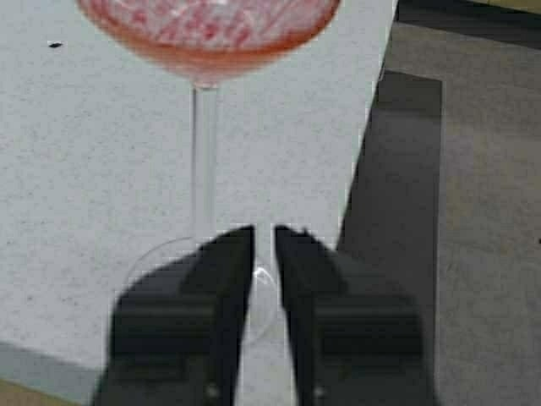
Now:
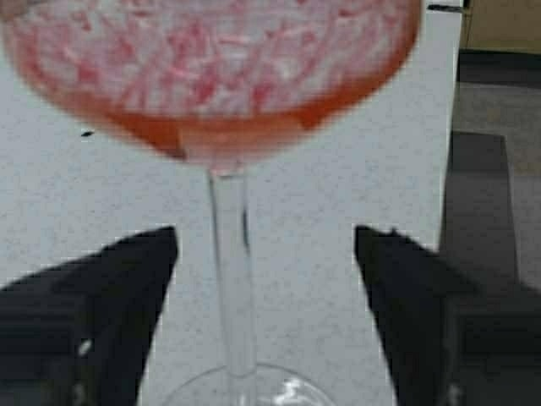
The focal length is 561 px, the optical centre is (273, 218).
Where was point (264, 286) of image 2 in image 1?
[215, 184]
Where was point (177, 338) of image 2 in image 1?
[146, 218]
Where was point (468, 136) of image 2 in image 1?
[408, 77]
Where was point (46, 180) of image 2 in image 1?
[24, 84]
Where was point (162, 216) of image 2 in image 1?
[130, 124]
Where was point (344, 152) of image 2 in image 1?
[287, 82]
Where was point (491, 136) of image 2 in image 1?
[430, 79]
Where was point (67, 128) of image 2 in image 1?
[37, 37]
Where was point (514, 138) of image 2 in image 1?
[450, 83]
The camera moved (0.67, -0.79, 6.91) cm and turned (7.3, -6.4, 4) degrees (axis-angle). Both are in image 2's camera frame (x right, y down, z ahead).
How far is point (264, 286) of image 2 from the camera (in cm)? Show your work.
Match in image 1: (215, 184)
Lens distortion: small
Without the rotation = (215, 184) rotated by (-7.3, 6.4, -4) degrees = (278, 258)
Disparity in y = 258 - 286 = -28 px
Pixels from centre = 258 - 218 = 40 px
Depth = (focal length * move down - pixels from centre * move ahead) / disparity = (561 * (-0.79) - 40 * 6.91) / (-28) = (-443.19 - 276.4) / (-28) = -719.59 / (-28) = 25.7 cm
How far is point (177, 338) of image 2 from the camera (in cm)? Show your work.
Match in image 1: (146, 218)
Lens distortion: small
Without the rotation = (146, 218) rotated by (-7.3, 6.4, -4) degrees = (212, 296)
Disparity in y = 296 - 338 = -42 px
Pixels from centre = 296 - 218 = 78 px
Depth = (focal length * move down - pixels from centre * move ahead) / disparity = (561 * (-0.79) - 78 * 6.91) / (-42) = (-443.19 - 538.98) / (-42) = -982.17 / (-42) = 23.4 cm
